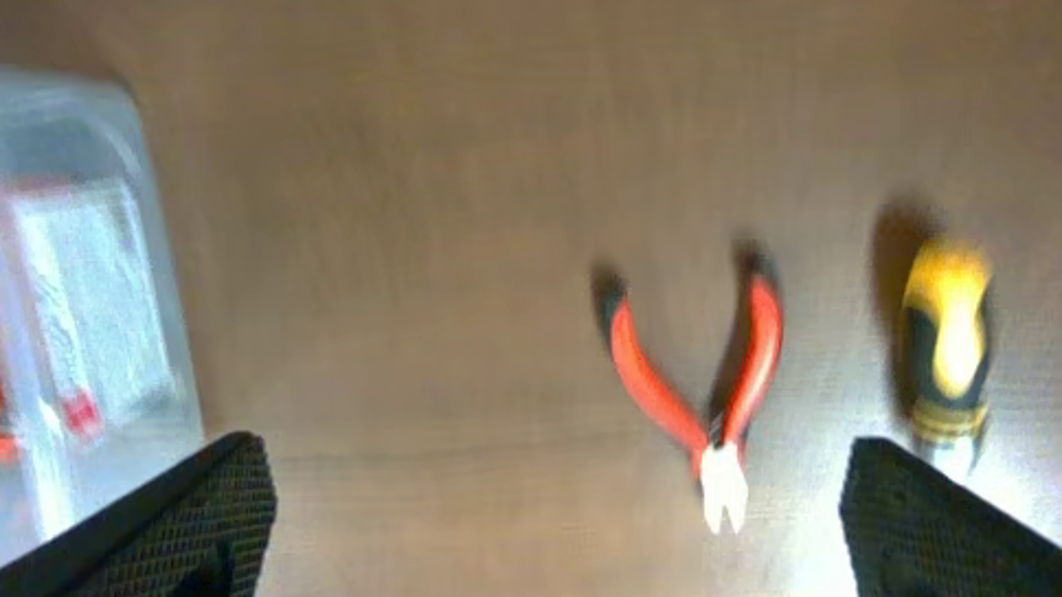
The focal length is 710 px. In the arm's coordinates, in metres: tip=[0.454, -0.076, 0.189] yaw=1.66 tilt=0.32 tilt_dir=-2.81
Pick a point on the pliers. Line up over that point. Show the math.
Pliers: pixel (755, 361)
Where the gripper would land: (596, 238)
Offset right in the image ~ 0.063 m
Offset up in the image ~ -0.046 m
Image right, in the arm's axes = (cos(yaw), sin(yaw)) = (cos(1.66), sin(1.66)) = (-0.089, 0.996)
Image up, in the arm's axes = (-sin(yaw), cos(yaw)) = (-0.996, -0.089)
Move = offset right * image right + offset up * image up = 0.063 * (-0.089, 0.996) + (-0.046) * (-0.996, -0.089) = (0.040, 0.067) m
New position = tip + move = (0.454, -0.076) + (0.040, 0.067) = (0.494, -0.009) m
Distance to move = sqrt(0.040**2 + 0.067**2) = 0.078 m
Lined up before the move (within 0.02 m)? 0.078 >= 0.02, so no
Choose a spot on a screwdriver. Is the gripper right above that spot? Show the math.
Screwdriver: pixel (946, 345)
Where the gripper would land: (596, 238)
Offset right in the image ~ 0.127 m
Offset up in the image ~ -0.031 m
Image right, in the arm's axes = (cos(yaw), sin(yaw)) = (cos(1.66), sin(1.66)) = (-0.089, 0.996)
Image up, in the arm's axes = (-sin(yaw), cos(yaw)) = (-0.996, -0.089)
Move = offset right * image right + offset up * image up = 0.127 * (-0.089, 0.996) + (-0.031) * (-0.996, -0.089) = (0.020, 0.129) m
New position = tip + move = (0.454, -0.076) + (0.020, 0.129) = (0.474, 0.053) m
Distance to move = sqrt(0.020**2 + 0.129**2) = 0.131 m
Lined up (within 0.02 m)? 0.131 >= 0.02, so no
